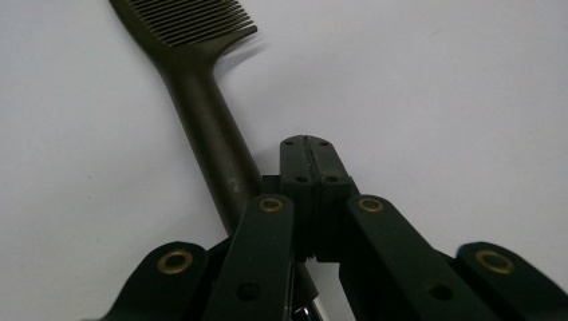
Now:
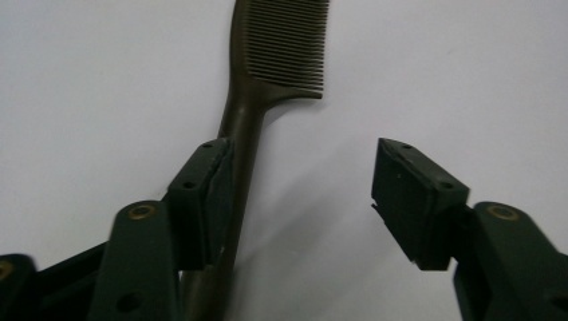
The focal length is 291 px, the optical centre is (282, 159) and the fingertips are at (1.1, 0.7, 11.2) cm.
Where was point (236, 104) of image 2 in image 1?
[180, 78]
